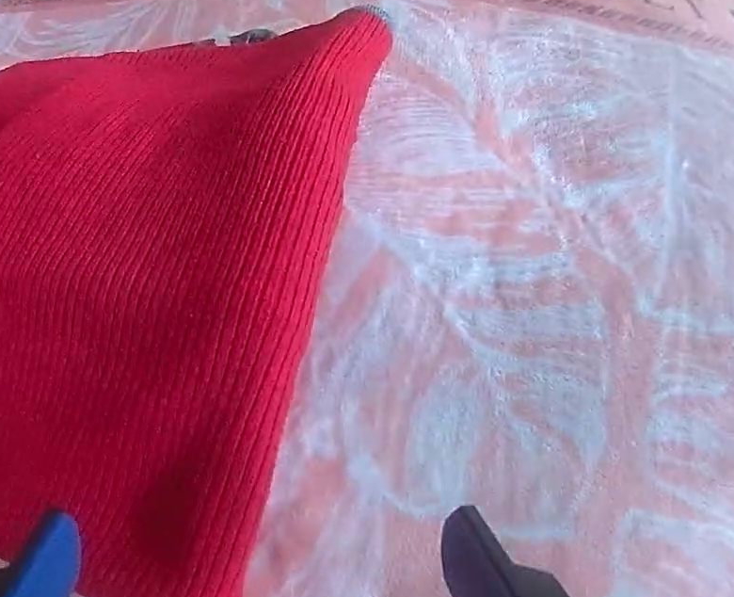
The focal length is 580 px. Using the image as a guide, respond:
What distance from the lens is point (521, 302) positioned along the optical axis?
0.234 m

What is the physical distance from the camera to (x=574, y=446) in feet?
0.672

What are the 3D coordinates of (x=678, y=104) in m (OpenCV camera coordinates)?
(0.190, -0.119, 0.295)

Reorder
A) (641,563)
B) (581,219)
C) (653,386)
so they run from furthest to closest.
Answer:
(581,219)
(653,386)
(641,563)

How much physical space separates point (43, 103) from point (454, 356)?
0.750ft

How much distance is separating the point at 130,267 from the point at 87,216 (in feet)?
0.116

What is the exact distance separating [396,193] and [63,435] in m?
0.175

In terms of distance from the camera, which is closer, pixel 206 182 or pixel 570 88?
pixel 206 182

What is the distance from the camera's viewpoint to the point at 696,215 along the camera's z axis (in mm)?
256

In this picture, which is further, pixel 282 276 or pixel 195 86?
pixel 195 86

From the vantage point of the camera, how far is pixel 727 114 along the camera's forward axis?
29.2 centimetres

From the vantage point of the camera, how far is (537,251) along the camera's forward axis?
24.7cm

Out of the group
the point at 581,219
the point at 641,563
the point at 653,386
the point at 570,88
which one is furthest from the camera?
the point at 570,88

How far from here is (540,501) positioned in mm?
195

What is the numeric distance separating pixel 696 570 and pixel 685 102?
0.255m

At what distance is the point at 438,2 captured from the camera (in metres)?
0.339

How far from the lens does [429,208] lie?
257 millimetres

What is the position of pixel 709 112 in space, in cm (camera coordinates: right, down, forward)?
(21.1, -11.6, 29.2)

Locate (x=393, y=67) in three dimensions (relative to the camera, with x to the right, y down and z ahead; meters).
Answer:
(0.019, -0.130, 0.306)

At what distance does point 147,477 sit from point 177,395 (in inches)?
1.21

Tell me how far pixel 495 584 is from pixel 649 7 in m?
0.413

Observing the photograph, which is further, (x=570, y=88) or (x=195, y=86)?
(x=570, y=88)

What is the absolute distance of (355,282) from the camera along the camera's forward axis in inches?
9.41
